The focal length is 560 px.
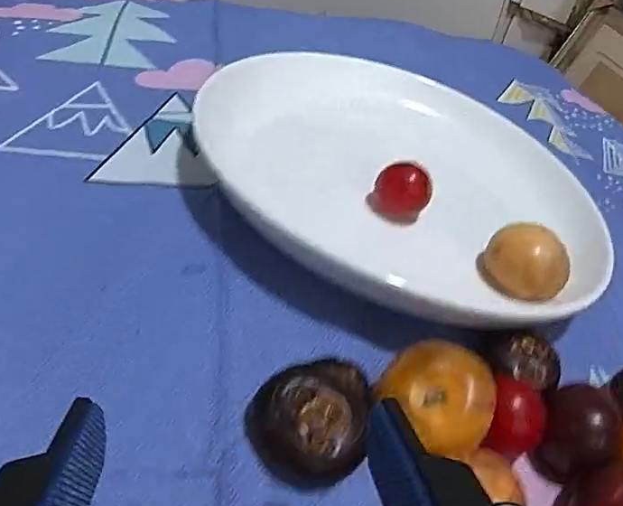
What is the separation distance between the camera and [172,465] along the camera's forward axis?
0.17 meters

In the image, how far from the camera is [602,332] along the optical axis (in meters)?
0.29

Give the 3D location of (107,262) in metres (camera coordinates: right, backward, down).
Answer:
(-0.089, -0.233, 0.004)

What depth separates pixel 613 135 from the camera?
21.65 inches

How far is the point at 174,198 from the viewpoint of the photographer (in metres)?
0.28

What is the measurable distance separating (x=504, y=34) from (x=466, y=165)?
4.410ft

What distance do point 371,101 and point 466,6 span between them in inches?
49.07

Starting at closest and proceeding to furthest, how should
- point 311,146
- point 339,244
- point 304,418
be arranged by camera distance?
point 304,418 → point 339,244 → point 311,146

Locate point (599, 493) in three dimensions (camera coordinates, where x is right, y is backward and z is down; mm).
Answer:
(112, -176, 88)

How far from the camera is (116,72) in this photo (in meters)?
0.36

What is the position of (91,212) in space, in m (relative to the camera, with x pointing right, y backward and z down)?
(-0.106, -0.254, -0.020)

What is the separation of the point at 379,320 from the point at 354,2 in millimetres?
1307

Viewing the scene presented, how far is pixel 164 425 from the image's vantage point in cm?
18.3

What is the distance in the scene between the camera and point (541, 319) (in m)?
0.23

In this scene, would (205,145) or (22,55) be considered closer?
(205,145)

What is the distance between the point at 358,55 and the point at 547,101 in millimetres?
211

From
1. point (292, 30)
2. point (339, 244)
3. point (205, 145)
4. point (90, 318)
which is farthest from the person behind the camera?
point (292, 30)

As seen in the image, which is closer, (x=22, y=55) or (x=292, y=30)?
(x=22, y=55)

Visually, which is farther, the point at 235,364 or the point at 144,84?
the point at 144,84

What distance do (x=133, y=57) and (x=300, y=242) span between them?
253 mm

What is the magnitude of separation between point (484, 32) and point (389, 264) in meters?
1.46

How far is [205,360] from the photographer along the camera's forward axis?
0.21m

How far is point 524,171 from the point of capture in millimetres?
376
